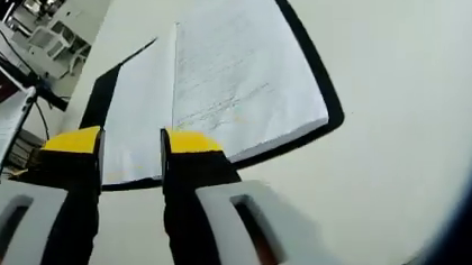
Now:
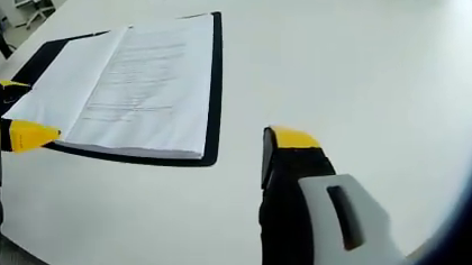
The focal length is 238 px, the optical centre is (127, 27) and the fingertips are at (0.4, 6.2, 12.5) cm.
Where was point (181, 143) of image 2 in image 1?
[303, 115]
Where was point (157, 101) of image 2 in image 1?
[251, 84]
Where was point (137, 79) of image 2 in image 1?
[215, 71]
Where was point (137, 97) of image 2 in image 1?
[226, 89]
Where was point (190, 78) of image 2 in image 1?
[271, 42]
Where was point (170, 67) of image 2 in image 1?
[243, 43]
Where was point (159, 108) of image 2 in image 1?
[256, 90]
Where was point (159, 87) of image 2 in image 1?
[243, 68]
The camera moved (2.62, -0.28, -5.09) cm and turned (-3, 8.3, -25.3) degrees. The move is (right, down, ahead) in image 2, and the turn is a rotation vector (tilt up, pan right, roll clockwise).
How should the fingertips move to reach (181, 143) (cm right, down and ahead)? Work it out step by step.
Same point in image 1: (303, 115)
Lens distortion: too large to triangulate
Estimated depth: about 23.0 cm
Right of the camera: about 5.8 cm
Down from the camera: about 12.5 cm
From the fingertips = (right, down, depth) - fingertips = (5.8, 12.5, 23.0) - (0.4, 6.2, 12.5) = (5.4, 6.3, 10.5) cm
Between the fingers? no
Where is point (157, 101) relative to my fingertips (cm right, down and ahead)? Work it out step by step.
Same point in image 1: (251, 84)
Lens distortion: too large to triangulate
Estimated depth: about 30.0 cm
Right of the camera: about 4.0 cm
Down from the camera: about 9.7 cm
From the fingertips = (right, down, depth) - fingertips = (4.0, 9.7, 30.0) - (0.4, 6.2, 12.5) = (3.6, 3.5, 17.5) cm
Between the fingers? no
